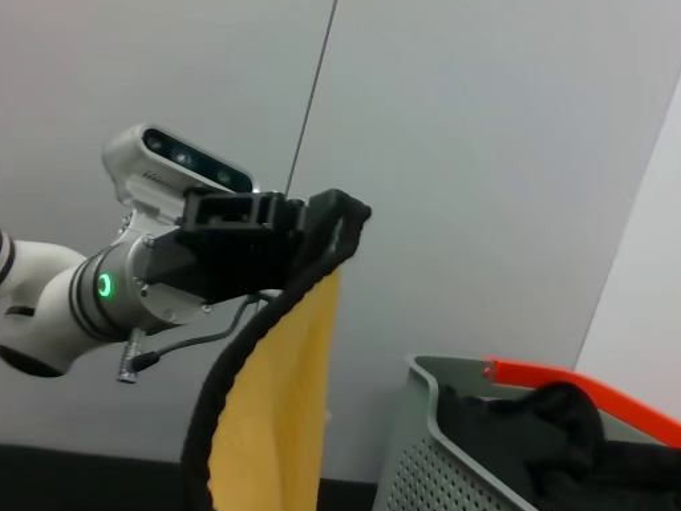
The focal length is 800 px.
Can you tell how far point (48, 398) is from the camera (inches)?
~30.4 inches

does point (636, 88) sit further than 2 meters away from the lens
No

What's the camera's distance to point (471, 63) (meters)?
~0.811 meters

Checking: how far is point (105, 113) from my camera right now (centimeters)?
~72.3 centimeters

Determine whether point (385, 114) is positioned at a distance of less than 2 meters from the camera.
Yes

